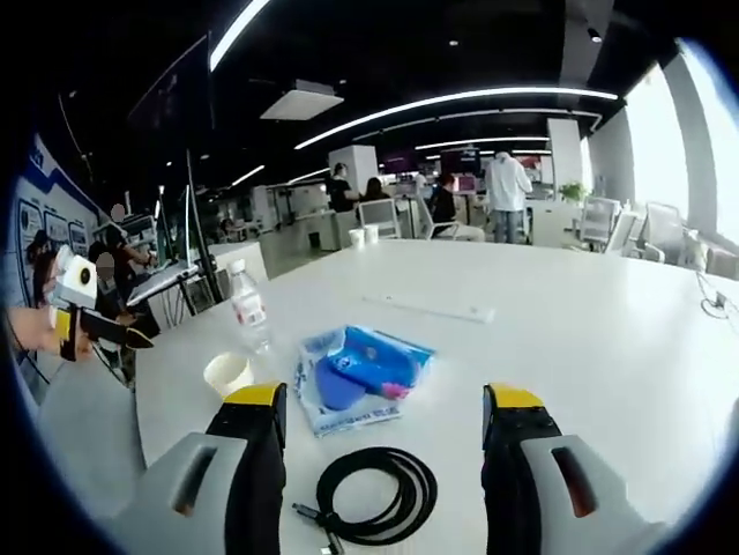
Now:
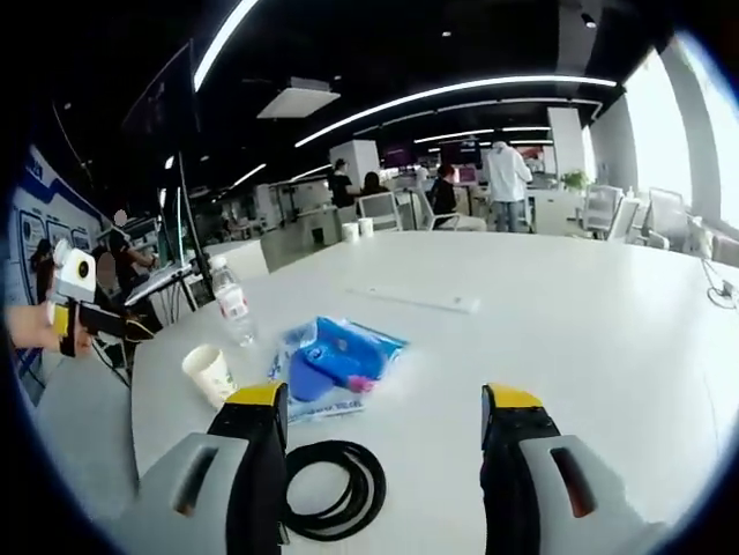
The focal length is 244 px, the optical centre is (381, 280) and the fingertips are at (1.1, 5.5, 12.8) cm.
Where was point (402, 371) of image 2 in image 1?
[431, 379]
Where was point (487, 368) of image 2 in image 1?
[508, 374]
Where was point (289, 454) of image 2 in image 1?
[332, 463]
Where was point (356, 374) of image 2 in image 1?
[389, 381]
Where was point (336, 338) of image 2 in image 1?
[365, 346]
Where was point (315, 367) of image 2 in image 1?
[344, 375]
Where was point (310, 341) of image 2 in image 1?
[337, 350]
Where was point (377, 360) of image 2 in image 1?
[409, 368]
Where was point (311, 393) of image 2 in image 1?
[343, 402]
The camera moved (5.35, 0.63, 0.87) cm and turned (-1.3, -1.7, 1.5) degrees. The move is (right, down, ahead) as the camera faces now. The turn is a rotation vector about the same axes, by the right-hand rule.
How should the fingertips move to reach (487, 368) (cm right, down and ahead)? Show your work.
Match in image 1: (508, 374)
Lens distortion: too large to triangulate
Depth ≈ 27.5 cm
Right of the camera ≈ 13.4 cm
Down from the camera ≈ 11.1 cm
From the fingertips = (right, down, depth) - fingertips = (13.4, 11.1, 27.5) - (1.1, 5.5, 12.8) = (12.3, 5.6, 14.7) cm
Between the fingers? no
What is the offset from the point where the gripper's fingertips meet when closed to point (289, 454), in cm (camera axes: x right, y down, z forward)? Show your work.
Match in image 1: (332, 463)
Lens distortion: too large to triangulate
Depth ≈ 18.7 cm
Right of the camera ≈ -9.4 cm
Down from the camera ≈ 17.6 cm
From the fingertips = (right, down, depth) - fingertips = (-9.4, 17.6, 18.7) - (1.1, 5.5, 12.8) = (-10.5, 12.1, 5.9) cm
Between the fingers? no
